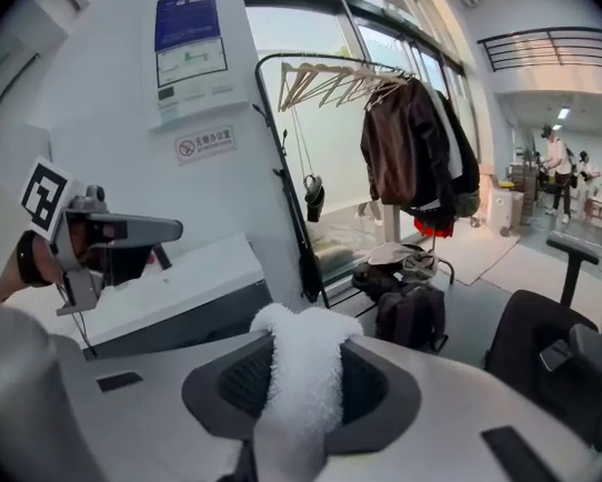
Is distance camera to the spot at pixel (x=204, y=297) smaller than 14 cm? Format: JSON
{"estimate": false}
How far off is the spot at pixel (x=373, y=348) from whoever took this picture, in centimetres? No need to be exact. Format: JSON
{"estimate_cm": 8}
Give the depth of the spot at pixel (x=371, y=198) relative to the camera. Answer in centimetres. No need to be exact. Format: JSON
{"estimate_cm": 116}
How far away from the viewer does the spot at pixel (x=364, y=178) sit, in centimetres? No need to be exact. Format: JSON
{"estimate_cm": 118}
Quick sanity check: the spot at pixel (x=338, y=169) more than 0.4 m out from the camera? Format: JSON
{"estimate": true}
